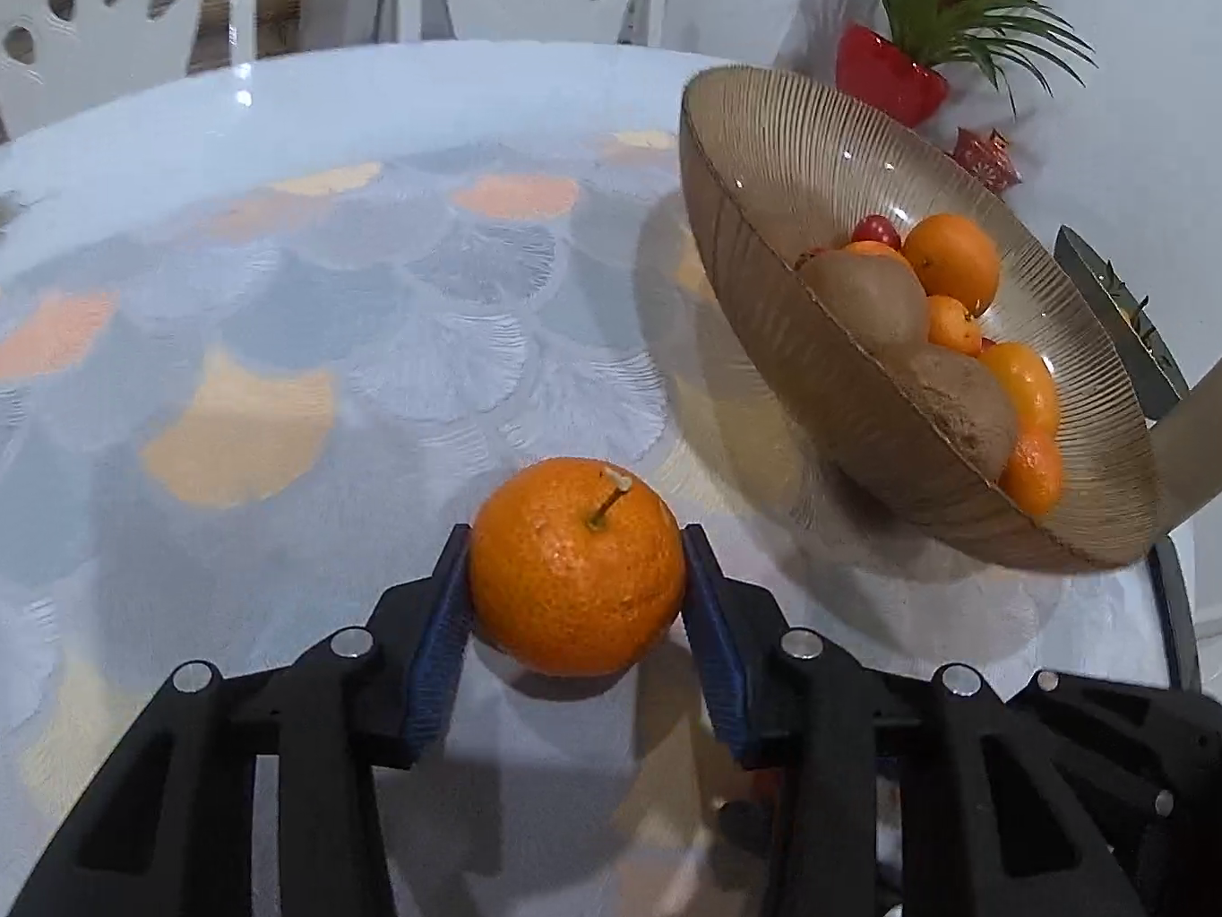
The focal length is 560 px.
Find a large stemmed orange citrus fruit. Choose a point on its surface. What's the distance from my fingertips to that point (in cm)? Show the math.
Where the fingertips would meet: at (575, 547), depth: about 13.1 cm
Large stemmed orange citrus fruit: at (577, 557), depth: about 9.3 cm
Ahead = object depth - fingertip depth = 9.3 - 13.1 = -3.8 cm
Right of the fingertips: about 0.0 cm
Down from the fingertips: about -0.8 cm
Distance = sqrt(ahead^2 + right^2 + down^2) = sqrt((-3.8)^2 + 0.0^2 + (-0.8)^2) = 3.9 cm
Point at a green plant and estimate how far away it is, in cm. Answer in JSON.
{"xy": [950, 7], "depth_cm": 39.0}
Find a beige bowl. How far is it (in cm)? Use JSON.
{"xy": [787, 161], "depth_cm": 24.4}
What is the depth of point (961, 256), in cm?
21.3
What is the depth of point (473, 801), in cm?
9.4
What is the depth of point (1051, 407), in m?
0.170
